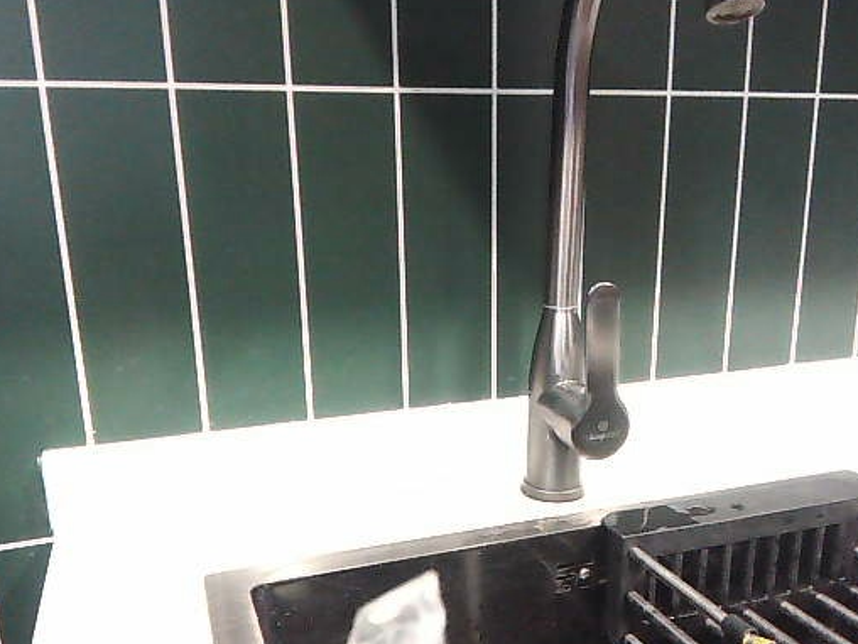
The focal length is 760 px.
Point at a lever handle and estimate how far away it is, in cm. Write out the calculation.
Position in the image: (602, 433)
Opposite edges: (598, 459), (615, 286)
Span in pixels = sqrt((615 - 598)^2 + (459 - 286)^2) = 174 px
Physical span ≈ 11.2 cm
Depth = focal length * physical span / span in pixels = 760 * 11.2 / 174 = 48.9 cm
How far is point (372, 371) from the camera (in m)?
0.586
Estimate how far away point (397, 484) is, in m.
0.593
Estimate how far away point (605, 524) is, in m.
0.509
